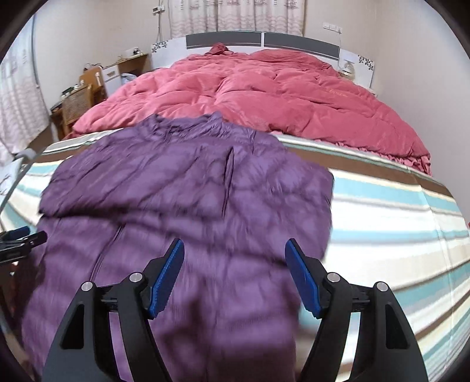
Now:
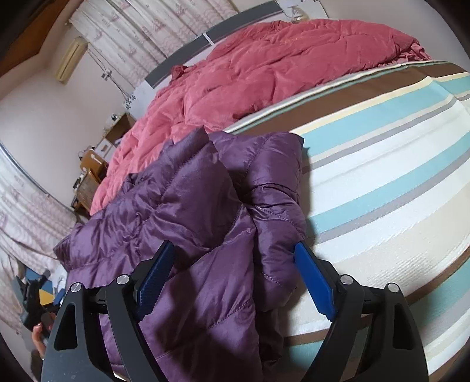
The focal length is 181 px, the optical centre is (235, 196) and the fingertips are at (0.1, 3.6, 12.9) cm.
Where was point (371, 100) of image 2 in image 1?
[378, 180]
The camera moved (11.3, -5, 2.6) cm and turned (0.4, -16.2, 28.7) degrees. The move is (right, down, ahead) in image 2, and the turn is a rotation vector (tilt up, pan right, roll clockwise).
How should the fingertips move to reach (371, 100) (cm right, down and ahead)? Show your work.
In image 1: (378, 180)
Lens distortion: too large to triangulate
Estimated depth ≈ 16.6 cm
Right of the camera ≈ 18.4 cm
Down from the camera ≈ -12.9 cm
From the fingertips = (right, down, depth) − fingertips = (18.4, -12.9, 16.6) − (0.1, 3.6, 12.9) = (18.3, -16.5, 3.7) cm
Would the fingertips close on that exact spot? no
